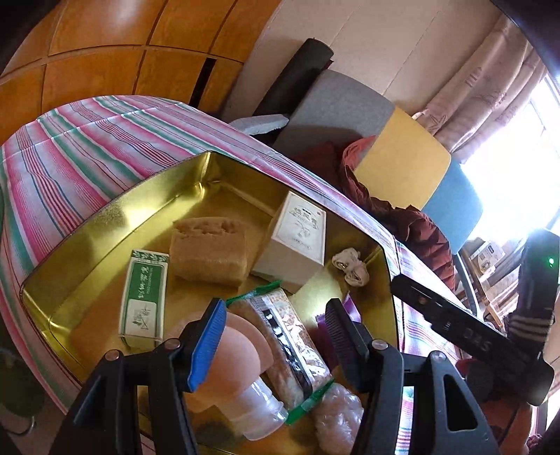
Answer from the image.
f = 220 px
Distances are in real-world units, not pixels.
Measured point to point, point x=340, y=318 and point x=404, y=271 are 36.9cm apart.
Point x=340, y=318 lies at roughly 9.3cm from the camera.
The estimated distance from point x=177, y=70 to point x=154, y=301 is 97.7cm.
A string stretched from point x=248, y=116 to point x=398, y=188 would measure 95.4cm.
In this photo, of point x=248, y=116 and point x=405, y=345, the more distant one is point x=248, y=116.
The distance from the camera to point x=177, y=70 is 61.8cm.
